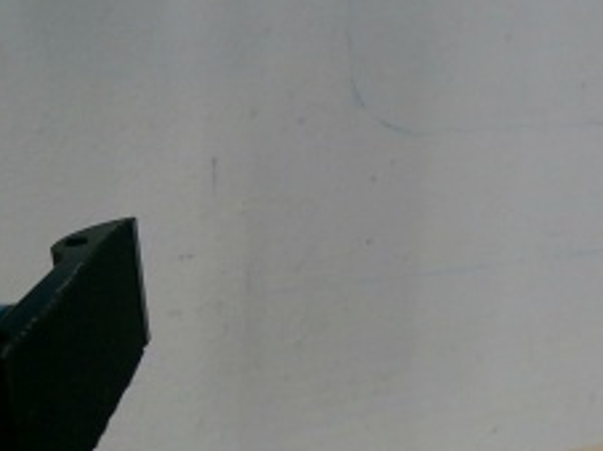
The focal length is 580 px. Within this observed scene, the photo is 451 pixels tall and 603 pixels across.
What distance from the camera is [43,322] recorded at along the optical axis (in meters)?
0.072

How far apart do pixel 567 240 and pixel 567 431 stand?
11.9 centimetres

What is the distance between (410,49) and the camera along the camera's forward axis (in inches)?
10.34

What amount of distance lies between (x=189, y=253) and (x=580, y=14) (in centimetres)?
22.2

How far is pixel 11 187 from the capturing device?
236 mm

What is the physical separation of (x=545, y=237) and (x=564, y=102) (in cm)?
7.1

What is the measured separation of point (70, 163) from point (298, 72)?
0.340 feet

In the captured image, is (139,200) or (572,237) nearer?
(139,200)

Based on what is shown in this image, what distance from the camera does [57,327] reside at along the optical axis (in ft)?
0.245

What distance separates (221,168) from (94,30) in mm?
75

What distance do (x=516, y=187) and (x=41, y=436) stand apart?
26.7 cm

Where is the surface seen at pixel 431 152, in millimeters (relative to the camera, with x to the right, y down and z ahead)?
(63, -35, 277)

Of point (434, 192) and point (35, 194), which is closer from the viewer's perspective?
point (35, 194)

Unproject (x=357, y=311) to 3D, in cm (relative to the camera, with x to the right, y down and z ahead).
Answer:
(2.8, 4.3, 28.7)

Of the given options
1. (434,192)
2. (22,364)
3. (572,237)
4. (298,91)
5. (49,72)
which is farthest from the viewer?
(572,237)

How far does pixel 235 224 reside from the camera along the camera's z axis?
262mm

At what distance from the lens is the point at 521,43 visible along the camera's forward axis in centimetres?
27.5

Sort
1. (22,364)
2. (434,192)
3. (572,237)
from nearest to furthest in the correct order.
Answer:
(22,364) < (434,192) < (572,237)

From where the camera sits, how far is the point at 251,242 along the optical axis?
0.873 feet

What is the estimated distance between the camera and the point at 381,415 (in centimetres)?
30.5

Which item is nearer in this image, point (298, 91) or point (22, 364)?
point (22, 364)

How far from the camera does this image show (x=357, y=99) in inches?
10.32

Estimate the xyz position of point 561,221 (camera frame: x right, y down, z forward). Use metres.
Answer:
(0.139, -0.002, 0.304)
